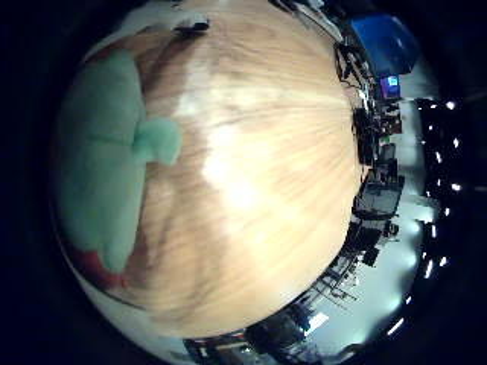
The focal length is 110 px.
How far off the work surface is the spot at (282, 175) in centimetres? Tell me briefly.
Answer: It's 0.0 cm up.
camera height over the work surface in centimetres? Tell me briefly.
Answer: It's 5.6 cm up.
